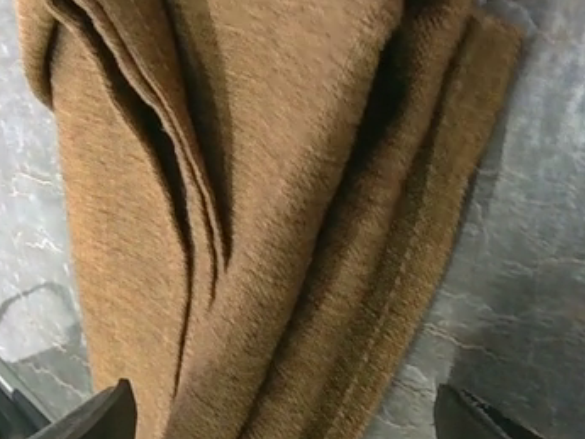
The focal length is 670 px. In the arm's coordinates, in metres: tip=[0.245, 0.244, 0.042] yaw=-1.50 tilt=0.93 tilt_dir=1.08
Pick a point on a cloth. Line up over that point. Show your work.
Cloth: pixel (272, 78)
Where the gripper would land: (285, 402)
Error right in the picture ~ -0.009 m
Error up in the picture ~ 0.068 m
Picture right, in the arm's axes = (cos(yaw), sin(yaw)) = (cos(-1.50), sin(-1.50)) = (0.071, -0.997)
Picture up, in the arm's axes = (-sin(yaw), cos(yaw)) = (0.997, 0.071)
Move = error right * picture right + error up * picture up = -0.009 * (0.071, -0.997) + 0.068 * (0.997, 0.071) = (0.067, 0.014) m
Target = tip + move = (0.245, 0.244) + (0.067, 0.014) = (0.312, 0.258) m
Length of the move = sqrt(0.067**2 + 0.014**2) = 0.068 m
Lined up before moving (within 0.02 m)? 0.068 >= 0.02, so no
